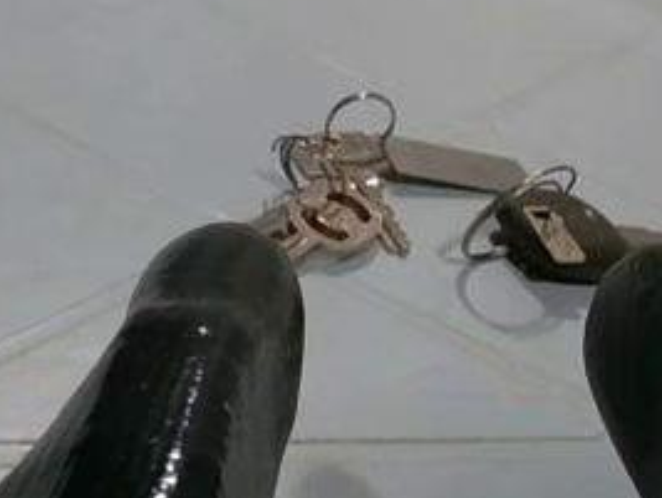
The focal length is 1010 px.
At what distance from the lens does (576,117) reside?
0.347 meters

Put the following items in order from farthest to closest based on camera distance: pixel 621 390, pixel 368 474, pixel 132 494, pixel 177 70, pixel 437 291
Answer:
pixel 177 70 > pixel 437 291 > pixel 368 474 > pixel 621 390 > pixel 132 494

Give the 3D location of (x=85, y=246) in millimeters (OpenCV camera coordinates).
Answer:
(-50, -1, 209)

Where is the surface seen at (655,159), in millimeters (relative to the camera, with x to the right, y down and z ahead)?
(109, -30, 331)

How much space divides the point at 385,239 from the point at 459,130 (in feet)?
0.260

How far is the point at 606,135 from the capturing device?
0.340 metres

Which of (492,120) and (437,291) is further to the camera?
(492,120)

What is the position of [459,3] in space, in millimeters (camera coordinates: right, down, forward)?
(56, -107, 430)

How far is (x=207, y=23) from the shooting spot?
0.330 meters

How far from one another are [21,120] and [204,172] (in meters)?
0.046

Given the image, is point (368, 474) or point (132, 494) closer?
point (132, 494)

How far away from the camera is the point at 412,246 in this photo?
9.55 inches

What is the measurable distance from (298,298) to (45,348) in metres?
0.090

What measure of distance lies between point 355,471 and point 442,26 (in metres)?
0.258

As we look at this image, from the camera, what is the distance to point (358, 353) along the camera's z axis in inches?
8.00

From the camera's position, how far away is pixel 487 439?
190 millimetres

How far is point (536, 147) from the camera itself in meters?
0.311

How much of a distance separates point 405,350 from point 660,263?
0.381 ft

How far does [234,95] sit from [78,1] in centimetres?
7.0

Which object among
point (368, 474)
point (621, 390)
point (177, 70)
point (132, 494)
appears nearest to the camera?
point (132, 494)

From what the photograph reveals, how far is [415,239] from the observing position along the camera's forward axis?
0.804 feet

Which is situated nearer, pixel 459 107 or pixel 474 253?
pixel 474 253

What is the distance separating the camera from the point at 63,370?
177 millimetres
